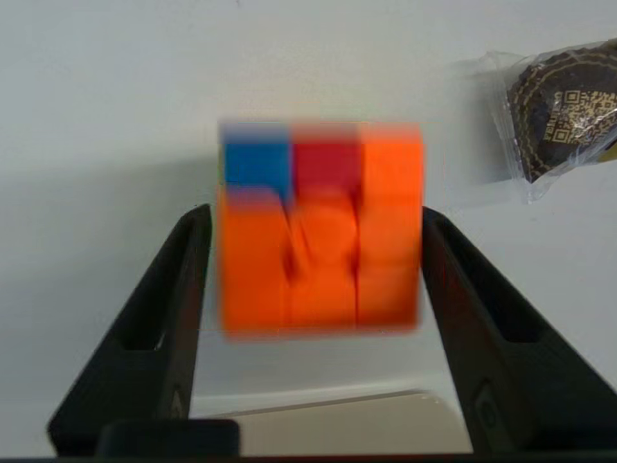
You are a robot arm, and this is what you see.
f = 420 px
farthest of the spot at (x=116, y=222) and the spot at (x=574, y=372) ... The spot at (x=116, y=222).
the spot at (x=447, y=32) z distance from camera ... 17.0 centimetres.
the spot at (x=414, y=250) z-depth ... 11.8 centimetres.
distance from camera to the spot at (x=522, y=270) ... 19.2 centimetres.
the spot at (x=74, y=44) camera depth ... 15.0 centimetres.
the spot at (x=192, y=130) range from camera ... 16.1 centimetres.
